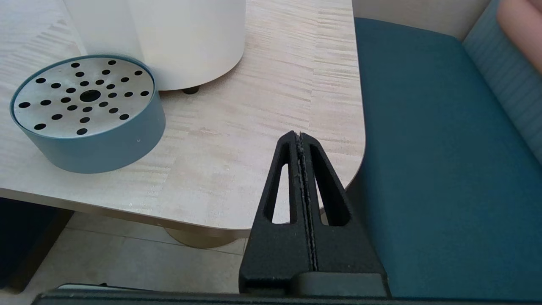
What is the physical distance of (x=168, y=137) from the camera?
0.29 m

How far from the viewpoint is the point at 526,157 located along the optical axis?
659 mm

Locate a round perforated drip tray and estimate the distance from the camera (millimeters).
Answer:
(87, 110), 240 millimeters

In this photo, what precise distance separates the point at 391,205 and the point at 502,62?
0.69 meters

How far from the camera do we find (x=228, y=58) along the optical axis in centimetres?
33.4

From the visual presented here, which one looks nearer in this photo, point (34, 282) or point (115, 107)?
point (115, 107)

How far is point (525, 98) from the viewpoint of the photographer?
754mm

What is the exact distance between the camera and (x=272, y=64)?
0.39 metres

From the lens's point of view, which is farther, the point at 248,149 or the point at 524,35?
the point at 524,35

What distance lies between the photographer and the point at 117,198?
0.24m

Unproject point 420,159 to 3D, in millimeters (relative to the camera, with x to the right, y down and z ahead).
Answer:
(344, 13, 635)

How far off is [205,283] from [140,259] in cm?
23.9

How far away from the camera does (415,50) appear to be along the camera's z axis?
0.92 meters

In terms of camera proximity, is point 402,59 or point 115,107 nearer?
point 115,107

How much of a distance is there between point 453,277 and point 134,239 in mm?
944

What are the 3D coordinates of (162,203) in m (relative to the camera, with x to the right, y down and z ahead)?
(-0.098, 0.045, 0.242)

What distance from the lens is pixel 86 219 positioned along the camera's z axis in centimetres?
100.6

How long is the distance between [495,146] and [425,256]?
1.266 feet
